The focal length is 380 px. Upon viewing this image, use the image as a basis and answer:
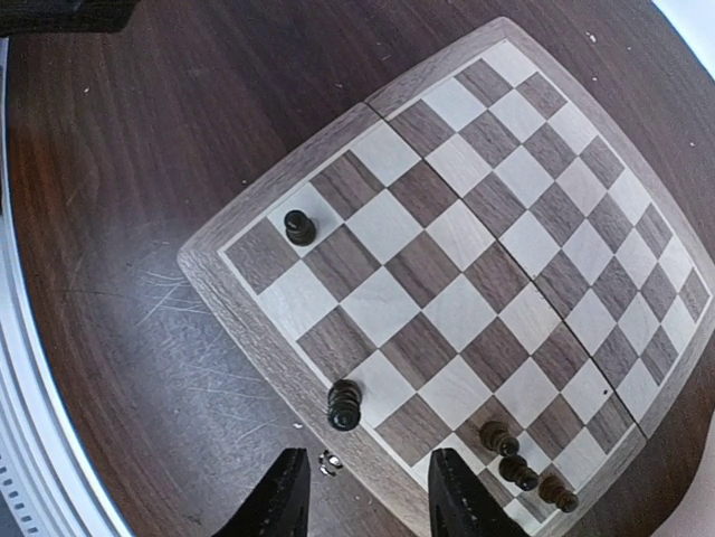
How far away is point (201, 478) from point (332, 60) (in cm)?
29.5

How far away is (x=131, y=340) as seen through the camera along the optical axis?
0.685ft

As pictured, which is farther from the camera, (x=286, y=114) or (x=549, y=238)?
(x=286, y=114)

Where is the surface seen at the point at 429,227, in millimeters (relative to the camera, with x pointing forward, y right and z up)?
(201, 36, 20)

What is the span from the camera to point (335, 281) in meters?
0.196

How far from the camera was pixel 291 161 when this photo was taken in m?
0.204

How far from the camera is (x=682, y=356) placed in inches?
7.70

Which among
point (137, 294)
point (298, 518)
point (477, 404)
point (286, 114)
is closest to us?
point (298, 518)

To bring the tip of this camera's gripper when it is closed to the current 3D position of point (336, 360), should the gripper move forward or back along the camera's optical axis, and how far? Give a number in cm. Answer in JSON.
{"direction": "forward", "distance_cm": 9.7}

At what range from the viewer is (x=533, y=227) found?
0.670ft

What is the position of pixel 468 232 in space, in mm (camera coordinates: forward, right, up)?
(202, 58, 18)

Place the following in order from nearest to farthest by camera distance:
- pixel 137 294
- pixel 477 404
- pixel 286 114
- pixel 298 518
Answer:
pixel 298 518 < pixel 477 404 < pixel 137 294 < pixel 286 114

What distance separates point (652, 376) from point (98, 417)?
0.371m

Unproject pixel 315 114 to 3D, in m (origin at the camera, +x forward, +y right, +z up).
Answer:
(0.237, -0.032, 0.100)

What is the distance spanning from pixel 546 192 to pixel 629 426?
160mm

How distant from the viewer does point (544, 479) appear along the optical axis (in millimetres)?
181

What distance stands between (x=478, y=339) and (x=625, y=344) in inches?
4.06

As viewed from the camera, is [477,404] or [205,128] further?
[205,128]

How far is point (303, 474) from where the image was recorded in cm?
8.9

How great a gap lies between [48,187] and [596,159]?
404 mm

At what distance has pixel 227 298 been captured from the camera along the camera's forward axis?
0.192m

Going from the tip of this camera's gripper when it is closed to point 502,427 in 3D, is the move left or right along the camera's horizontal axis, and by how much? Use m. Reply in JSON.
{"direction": "right", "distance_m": 0.071}

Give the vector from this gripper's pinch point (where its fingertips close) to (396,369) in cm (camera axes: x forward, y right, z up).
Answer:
(9.8, 1.5, 0.1)

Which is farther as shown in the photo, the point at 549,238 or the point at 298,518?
the point at 549,238

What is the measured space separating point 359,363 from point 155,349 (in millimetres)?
129

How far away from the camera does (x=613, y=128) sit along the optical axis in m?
0.221

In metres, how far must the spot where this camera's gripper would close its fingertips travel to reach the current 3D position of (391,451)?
0.101
